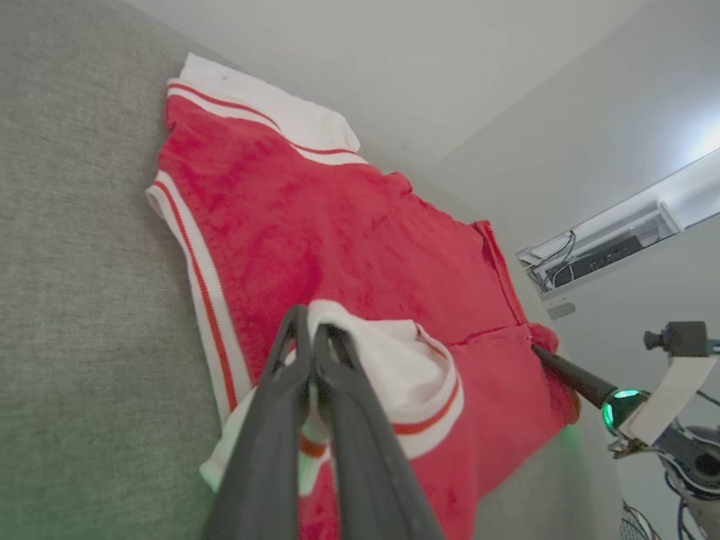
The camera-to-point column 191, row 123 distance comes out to 0.171 meters.
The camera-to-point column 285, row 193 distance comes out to 0.193 meters.
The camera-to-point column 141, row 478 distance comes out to 0.104 meters.
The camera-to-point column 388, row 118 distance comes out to 0.624 meters.
